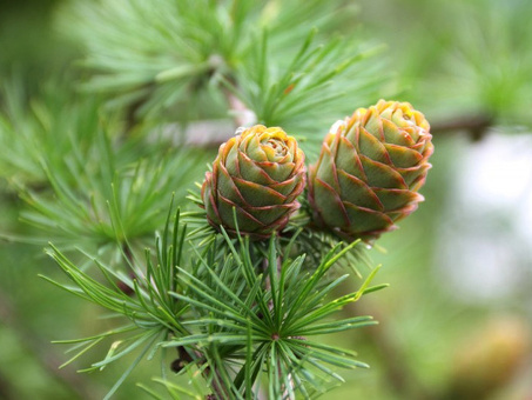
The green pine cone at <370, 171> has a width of 2.2cm.
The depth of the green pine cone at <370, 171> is 20.0cm.
